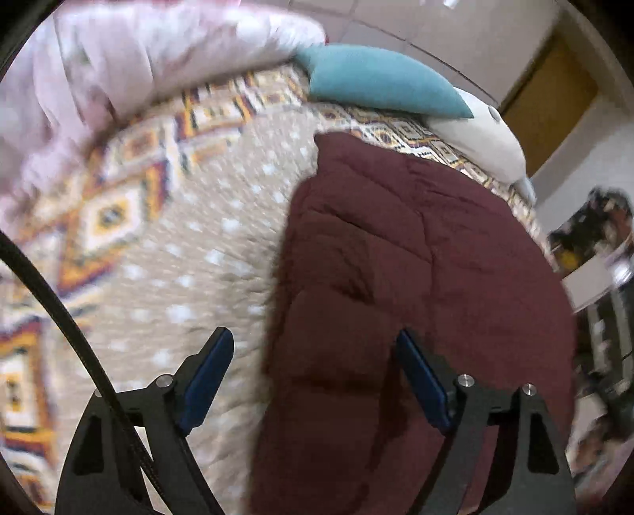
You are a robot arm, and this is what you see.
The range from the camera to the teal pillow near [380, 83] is 40.3 cm.
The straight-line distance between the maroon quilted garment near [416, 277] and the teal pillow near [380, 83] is 47.4 cm.
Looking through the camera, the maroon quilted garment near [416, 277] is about 15.2 cm away.
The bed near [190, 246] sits 19.6 cm from the camera.
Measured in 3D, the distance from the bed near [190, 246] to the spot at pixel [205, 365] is 14.6 cm.
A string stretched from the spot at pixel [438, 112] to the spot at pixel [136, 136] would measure 64.0 cm.
